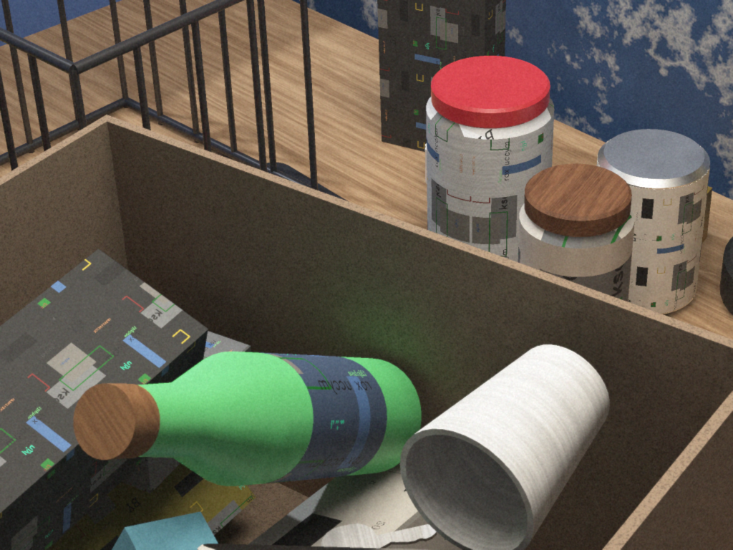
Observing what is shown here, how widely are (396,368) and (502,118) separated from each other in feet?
0.936

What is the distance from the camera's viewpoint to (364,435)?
0.755 m

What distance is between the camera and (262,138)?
1.141 m

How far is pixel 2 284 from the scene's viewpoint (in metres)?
0.847

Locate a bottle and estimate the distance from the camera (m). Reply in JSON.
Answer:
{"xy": [258, 417], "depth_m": 0.677}

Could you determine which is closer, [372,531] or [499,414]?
[499,414]

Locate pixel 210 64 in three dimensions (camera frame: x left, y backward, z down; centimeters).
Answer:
(14.0, -140.9, -18.8)

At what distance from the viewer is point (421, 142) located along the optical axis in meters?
1.266

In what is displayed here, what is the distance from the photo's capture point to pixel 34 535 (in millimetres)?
732

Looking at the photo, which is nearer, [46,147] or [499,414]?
[499,414]

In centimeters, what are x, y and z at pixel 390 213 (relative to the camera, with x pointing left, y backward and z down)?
(-1.8, -119.7, -4.7)

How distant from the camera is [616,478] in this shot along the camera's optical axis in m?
0.771

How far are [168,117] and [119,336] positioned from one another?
0.584 metres

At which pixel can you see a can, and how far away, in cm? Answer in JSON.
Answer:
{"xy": [662, 213], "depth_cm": 102.5}

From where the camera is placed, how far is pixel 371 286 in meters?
0.811

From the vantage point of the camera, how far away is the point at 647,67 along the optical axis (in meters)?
1.250

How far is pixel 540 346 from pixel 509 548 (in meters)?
0.096

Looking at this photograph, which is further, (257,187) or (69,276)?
(257,187)

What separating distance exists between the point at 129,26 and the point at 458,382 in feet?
2.564
